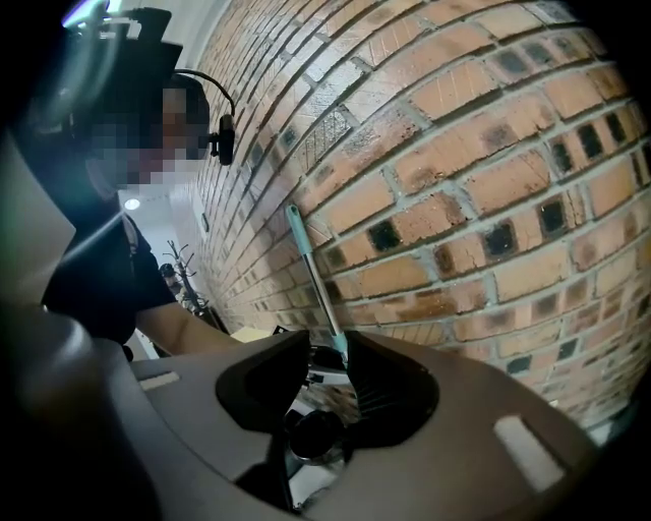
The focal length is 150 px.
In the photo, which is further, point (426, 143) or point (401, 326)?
point (401, 326)

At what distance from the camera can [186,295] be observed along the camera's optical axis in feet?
3.642

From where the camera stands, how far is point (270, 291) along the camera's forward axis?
19.37 inches

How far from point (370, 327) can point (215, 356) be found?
0.285 meters

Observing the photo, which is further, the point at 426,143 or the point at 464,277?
the point at 464,277

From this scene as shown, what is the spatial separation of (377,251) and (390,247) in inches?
0.79

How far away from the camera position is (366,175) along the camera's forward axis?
195 millimetres

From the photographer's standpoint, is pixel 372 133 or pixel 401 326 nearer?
pixel 372 133

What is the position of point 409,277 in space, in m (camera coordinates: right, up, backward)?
(0.120, -0.032, -0.208)

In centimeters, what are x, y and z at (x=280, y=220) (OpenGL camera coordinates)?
(-10.7, 8.0, -33.5)

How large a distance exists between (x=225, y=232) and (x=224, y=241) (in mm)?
69

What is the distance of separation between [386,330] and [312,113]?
1.332 feet

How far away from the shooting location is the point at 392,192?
0.185 m

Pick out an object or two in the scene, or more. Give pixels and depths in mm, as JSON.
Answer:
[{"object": "handle", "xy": [311, 270], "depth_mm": 305}]

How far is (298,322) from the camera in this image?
0.447m

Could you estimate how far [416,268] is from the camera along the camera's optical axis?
0.650 feet

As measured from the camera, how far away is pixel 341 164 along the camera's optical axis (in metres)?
0.210

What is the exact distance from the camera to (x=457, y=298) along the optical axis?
0.570ft
